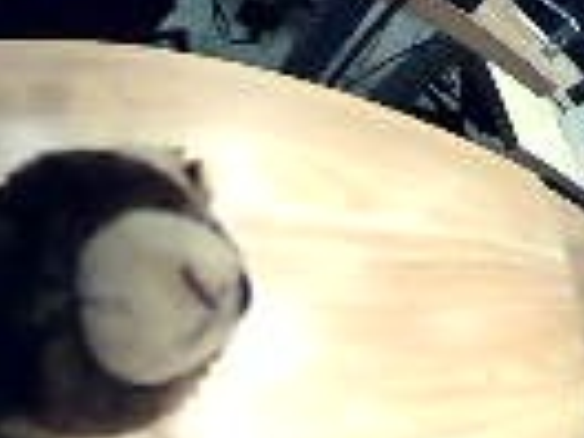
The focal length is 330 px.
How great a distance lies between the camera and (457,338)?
185 millimetres

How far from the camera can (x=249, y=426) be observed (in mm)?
122

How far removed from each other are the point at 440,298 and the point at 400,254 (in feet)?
0.130

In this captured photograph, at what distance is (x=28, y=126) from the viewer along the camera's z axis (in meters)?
0.135

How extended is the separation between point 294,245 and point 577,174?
65.9 centimetres

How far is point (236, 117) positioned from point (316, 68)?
1.993 ft

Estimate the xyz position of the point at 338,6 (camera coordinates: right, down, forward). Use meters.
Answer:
(0.083, -0.407, 0.577)

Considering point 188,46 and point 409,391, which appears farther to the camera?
point 188,46

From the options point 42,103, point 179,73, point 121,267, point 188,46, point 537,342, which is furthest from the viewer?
point 188,46

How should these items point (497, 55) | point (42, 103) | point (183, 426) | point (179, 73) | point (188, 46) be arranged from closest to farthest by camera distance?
point (183, 426)
point (42, 103)
point (179, 73)
point (497, 55)
point (188, 46)

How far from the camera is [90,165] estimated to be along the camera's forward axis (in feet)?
0.214

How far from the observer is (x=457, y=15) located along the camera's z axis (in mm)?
229

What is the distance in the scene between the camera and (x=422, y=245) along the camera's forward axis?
20.2 cm

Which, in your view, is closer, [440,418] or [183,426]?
[183,426]

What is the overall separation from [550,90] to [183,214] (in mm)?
418

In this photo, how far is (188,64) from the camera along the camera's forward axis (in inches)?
7.28

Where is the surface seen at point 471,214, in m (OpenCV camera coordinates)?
(0.138, -0.006, 0.236)

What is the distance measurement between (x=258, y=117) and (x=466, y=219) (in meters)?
0.166

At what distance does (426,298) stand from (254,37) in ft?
4.272

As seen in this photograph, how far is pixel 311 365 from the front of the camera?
0.472 ft

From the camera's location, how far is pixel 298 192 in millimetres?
179

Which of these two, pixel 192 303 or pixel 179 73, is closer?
pixel 192 303

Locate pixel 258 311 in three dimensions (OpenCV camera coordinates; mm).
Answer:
(-15, 42, 145)
